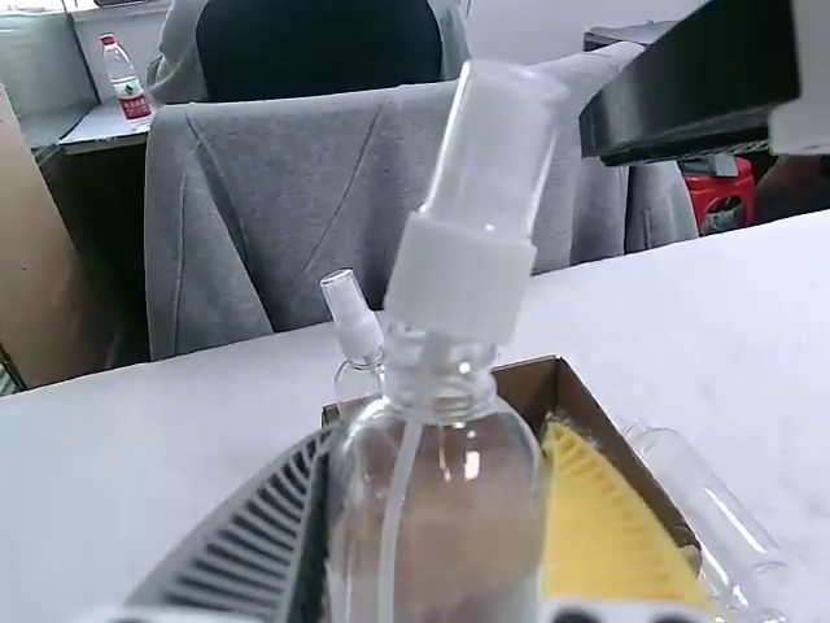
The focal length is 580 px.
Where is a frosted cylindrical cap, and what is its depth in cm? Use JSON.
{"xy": [494, 158], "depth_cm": 11.7}
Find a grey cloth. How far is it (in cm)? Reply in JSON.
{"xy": [272, 195], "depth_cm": 55.5}
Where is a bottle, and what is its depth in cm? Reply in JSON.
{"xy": [438, 474], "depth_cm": 12.4}
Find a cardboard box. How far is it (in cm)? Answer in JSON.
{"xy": [542, 388], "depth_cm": 40.5}
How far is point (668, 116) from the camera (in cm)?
12.5
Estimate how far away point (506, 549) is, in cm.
12.3
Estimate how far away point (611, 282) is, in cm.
53.0
